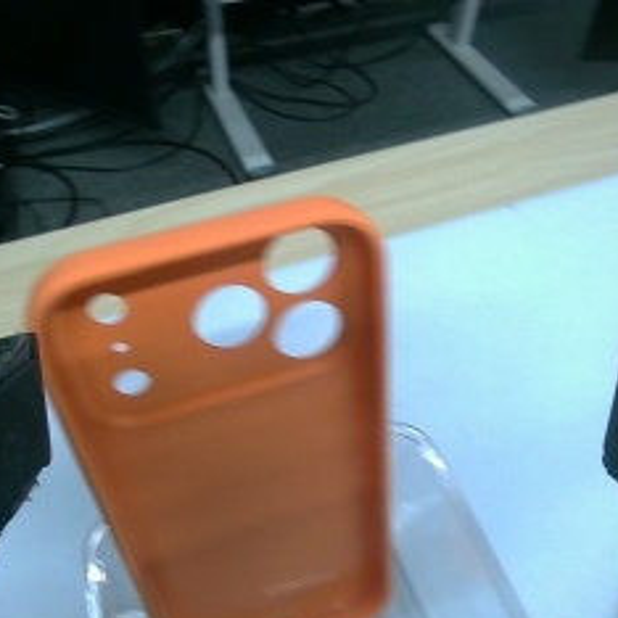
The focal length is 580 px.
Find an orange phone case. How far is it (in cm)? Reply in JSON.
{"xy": [244, 447], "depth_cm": 14.8}
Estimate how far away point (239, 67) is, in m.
1.742
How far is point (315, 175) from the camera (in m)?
0.389
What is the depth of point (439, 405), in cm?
25.7
